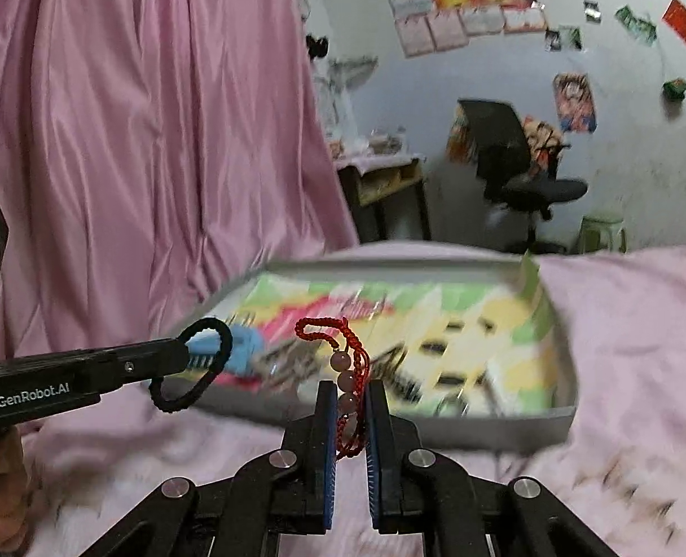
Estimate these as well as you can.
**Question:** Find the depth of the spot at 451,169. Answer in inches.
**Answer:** ~78.2 in

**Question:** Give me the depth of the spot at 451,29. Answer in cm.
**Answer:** ~164.6 cm

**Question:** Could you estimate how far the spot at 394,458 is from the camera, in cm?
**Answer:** ~7.7 cm

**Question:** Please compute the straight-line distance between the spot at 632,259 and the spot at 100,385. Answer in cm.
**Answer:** ~63.0 cm

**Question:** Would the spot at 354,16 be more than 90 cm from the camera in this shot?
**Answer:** yes

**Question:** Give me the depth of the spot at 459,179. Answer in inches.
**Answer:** ~78.4 in

